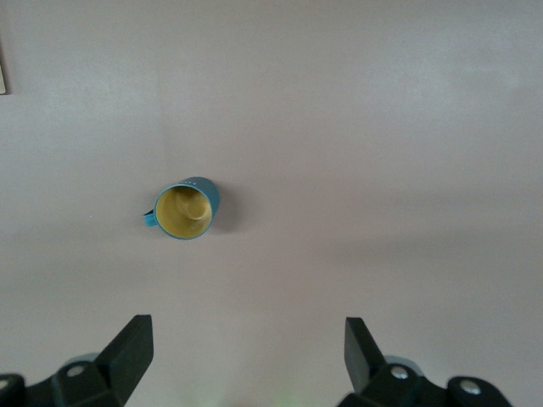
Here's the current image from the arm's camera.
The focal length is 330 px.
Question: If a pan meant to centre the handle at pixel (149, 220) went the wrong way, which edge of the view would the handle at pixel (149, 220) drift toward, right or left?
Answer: Left

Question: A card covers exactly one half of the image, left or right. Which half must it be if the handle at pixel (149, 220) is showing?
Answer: Right

